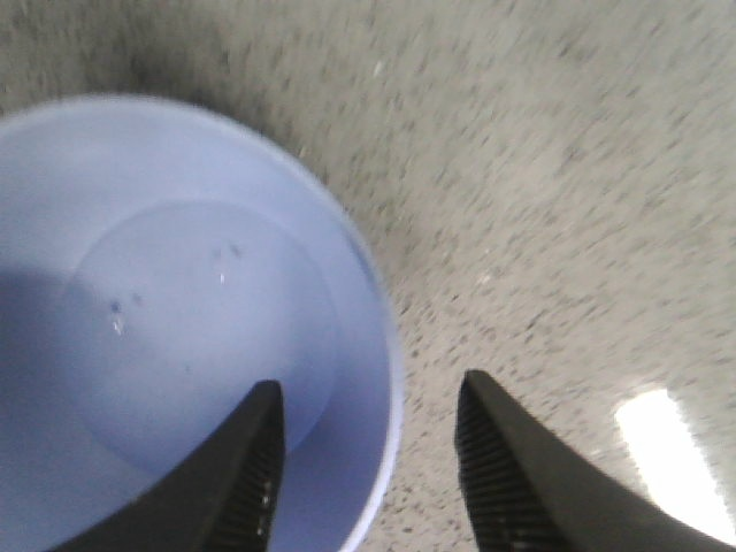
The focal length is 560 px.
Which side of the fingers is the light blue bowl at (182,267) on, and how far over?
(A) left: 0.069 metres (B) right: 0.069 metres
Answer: (A)
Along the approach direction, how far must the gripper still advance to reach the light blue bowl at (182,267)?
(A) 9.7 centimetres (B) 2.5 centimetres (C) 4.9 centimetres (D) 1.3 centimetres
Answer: (A)
